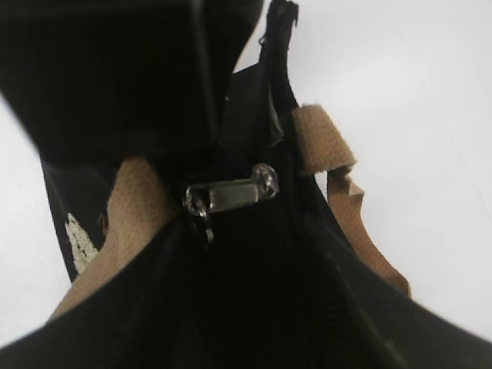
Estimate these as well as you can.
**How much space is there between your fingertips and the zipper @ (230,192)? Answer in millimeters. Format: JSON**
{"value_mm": 25}

